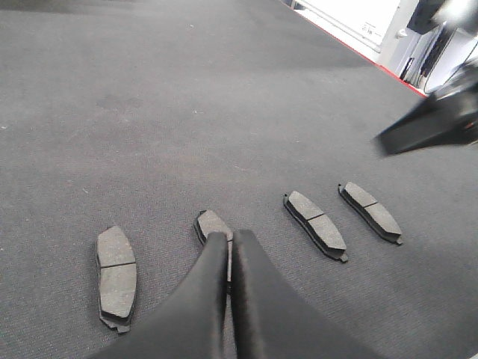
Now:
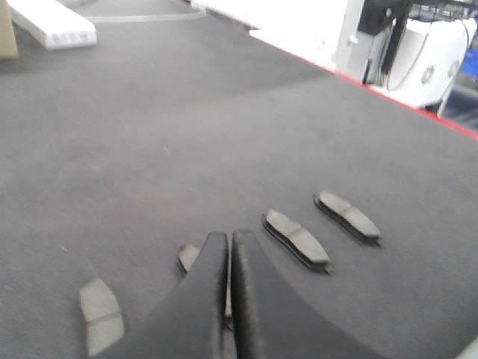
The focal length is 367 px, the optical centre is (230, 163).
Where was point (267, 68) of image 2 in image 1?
[308, 48]
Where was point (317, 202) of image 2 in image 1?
[342, 191]
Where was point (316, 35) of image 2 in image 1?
[363, 22]
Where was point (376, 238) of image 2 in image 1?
[397, 238]
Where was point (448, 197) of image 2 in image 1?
[475, 209]
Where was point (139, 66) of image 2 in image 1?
[178, 25]
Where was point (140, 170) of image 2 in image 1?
[168, 129]
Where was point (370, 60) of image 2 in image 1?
[412, 58]
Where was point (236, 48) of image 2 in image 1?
[278, 22]
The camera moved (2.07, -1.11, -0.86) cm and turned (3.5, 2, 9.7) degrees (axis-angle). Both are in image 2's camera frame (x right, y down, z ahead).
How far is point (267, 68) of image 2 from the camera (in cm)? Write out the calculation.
Same point in image 1: (308, 48)
Lens distortion: small
Corrected for the turn = (308, 48) rotated by (-3.5, -2, -9.7) degrees = (275, 63)
Parallax in x = 275 - 267 = 8 px, too small to triangulate
Depth ≈ 102.9 cm
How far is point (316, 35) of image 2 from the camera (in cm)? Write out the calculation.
Same point in image 1: (363, 22)
Lens distortion: small
Corrected for the turn = (363, 22) rotated by (-3.5, -2, -9.7) degrees = (323, 30)
Parallax in x = 323 - 316 = 7 px, too small to triangulate
Depth ≈ 112.5 cm
